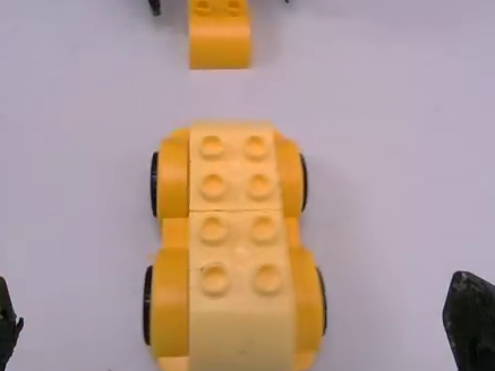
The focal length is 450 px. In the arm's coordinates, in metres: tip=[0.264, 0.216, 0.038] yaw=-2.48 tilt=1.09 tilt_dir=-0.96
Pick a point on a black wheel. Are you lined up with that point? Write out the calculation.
Black wheel: pixel (148, 274)
Going straight down, the gripper lands at: (218, 343)
Error right in the picture: about -0.023 m
Error up in the picture: about 0.024 m
Picture right, in the arm's axes = (cos(yaw), sin(yaw)) = (cos(-2.48), sin(-2.48)) = (-0.789, -0.614)
Picture up, in the arm's axes = (-sin(yaw), cos(yaw)) = (0.614, -0.789)
Move = error right * picture right + error up * picture up = -0.023 * (-0.789, -0.614) + 0.024 * (0.614, -0.789) = (0.033, -0.005) m
Target = tip + move = (0.264, 0.216) + (0.033, -0.005) = (0.297, 0.211) m
Distance to move = sqrt(0.033^2 + (-0.005)^2) = 0.033 m
Lined up (within 0.02 m)? 0.033 >= 0.02, so no
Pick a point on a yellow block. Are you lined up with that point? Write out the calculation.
Yellow block: pixel (219, 22)
Going straight down, the gripper lands at: (218, 343)
Error right in the picture: about -0.001 m
Error up in the picture: about 0.154 m
Picture right, in the arm's axes = (cos(yaw), sin(yaw)) = (cos(-2.48), sin(-2.48)) = (-0.789, -0.614)
Picture up, in the arm's axes = (-sin(yaw), cos(yaw)) = (0.614, -0.789)
Move = error right * picture right + error up * picture up = -0.001 * (-0.789, -0.614) + 0.154 * (0.614, -0.789) = (0.095, -0.121) m
Target = tip + move = (0.264, 0.216) + (0.095, -0.121) = (0.359, 0.095) m
Distance to move = sqrt(0.095^2 + (-0.121)^2) = 0.154 m
Lined up (within 0.02 m)? 0.154 >= 0.02, so no
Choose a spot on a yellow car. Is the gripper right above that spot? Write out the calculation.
Yellow car: pixel (233, 301)
Going straight down, the gripper lands at: (218, 343)
Error right in the picture: about 0.005 m
Error up in the picture: about 0.011 m
Picture right, in the arm's axes = (cos(yaw), sin(yaw)) = (cos(-2.48), sin(-2.48)) = (-0.789, -0.614)
Picture up, in the arm's axes = (-sin(yaw), cos(yaw)) = (0.614, -0.789)
Move = error right * picture right + error up * picture up = 0.005 * (-0.789, -0.614) + 0.011 * (0.614, -0.789) = (0.003, -0.012) m
Target = tip + move = (0.264, 0.216) + (0.003, -0.012) = (0.267, 0.204) m
Distance to move = sqrt(0.003^2 + (-0.012)^2) = 0.012 m
Lined up (within 0.02 m)? 0.012 < 0.02, so yes
